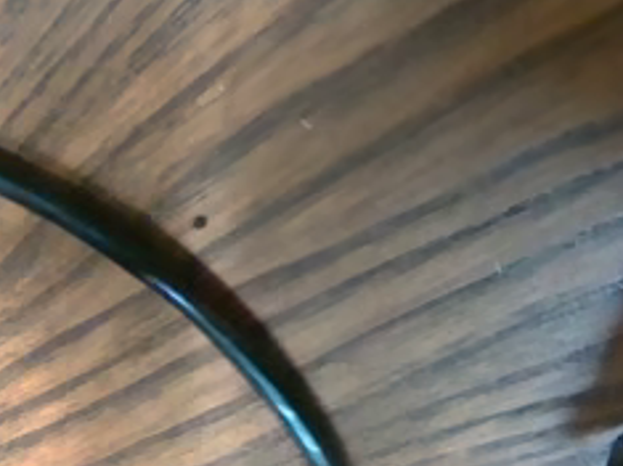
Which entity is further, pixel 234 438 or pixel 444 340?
pixel 234 438

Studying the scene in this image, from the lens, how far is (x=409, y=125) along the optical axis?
96mm

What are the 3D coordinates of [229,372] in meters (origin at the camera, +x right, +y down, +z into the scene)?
(-0.012, 0.020, 0.124)

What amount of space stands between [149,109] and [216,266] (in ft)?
0.08

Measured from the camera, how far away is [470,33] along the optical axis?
8.8 cm

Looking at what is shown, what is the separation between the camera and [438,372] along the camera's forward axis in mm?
113

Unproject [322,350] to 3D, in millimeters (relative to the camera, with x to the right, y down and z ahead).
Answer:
(1, 15, 117)

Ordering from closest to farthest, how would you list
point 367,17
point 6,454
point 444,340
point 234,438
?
point 367,17 → point 444,340 → point 234,438 → point 6,454

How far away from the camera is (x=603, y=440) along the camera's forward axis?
0.368ft

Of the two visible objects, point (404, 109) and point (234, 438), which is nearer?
point (404, 109)

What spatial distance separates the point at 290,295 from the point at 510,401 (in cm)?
3.0

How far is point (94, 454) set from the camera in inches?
5.70

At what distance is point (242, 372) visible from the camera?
0.12 metres

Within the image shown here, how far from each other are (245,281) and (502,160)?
38mm

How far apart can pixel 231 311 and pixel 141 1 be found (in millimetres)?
44

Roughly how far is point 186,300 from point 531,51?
0.06m

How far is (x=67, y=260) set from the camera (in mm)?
122

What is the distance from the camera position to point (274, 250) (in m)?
0.11

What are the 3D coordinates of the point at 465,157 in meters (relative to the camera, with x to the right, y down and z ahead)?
(0.016, -0.008, 0.096)

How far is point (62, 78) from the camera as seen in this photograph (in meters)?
0.10

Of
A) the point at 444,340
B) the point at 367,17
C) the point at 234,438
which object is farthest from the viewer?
the point at 234,438

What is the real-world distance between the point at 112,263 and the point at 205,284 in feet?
0.05

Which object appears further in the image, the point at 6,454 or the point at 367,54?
the point at 6,454
